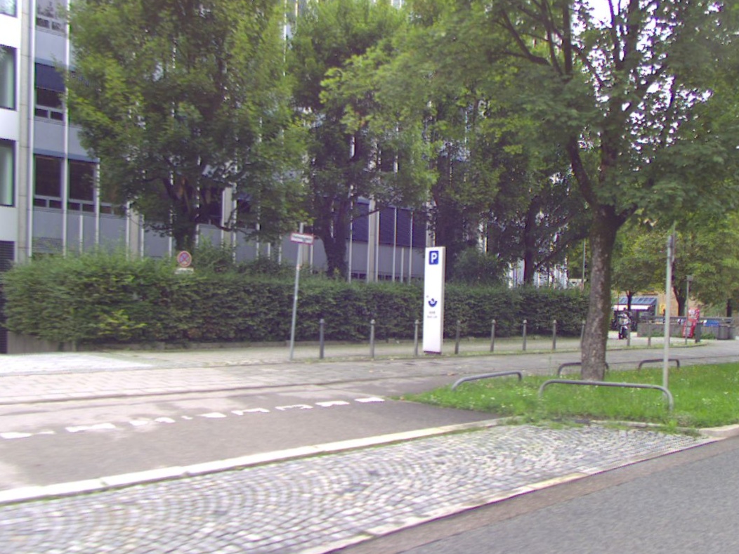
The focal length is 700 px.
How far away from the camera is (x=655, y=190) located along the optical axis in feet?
37.4

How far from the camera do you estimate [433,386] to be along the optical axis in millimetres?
11399

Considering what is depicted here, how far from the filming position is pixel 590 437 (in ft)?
28.1

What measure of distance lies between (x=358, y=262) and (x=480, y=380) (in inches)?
901

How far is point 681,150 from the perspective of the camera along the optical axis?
11529 mm

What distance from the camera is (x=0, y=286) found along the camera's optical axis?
22639 millimetres

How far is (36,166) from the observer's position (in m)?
28.0

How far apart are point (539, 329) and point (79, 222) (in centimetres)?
1973

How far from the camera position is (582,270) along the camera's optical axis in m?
64.3

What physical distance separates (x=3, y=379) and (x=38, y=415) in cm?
281

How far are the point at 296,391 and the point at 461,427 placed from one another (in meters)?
2.96

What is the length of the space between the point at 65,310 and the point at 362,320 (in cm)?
930

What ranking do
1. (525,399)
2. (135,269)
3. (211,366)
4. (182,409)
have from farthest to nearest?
1. (135,269)
2. (211,366)
3. (525,399)
4. (182,409)

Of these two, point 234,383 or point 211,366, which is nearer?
point 234,383

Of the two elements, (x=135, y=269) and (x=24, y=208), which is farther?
(x=24, y=208)

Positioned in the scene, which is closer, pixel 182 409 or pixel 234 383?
pixel 182 409

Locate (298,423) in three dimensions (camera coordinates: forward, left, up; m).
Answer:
(8.48, 0.87, -1.74)

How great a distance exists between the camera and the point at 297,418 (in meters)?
8.69

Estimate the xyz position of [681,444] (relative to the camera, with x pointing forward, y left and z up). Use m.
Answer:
(8.45, -3.74, -1.95)

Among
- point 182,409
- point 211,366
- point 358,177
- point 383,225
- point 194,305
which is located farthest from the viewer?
point 383,225

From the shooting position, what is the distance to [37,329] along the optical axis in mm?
19390

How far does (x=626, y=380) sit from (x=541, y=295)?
57.6 feet

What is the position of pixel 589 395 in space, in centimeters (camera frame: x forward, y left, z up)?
(1035, -323, -170)
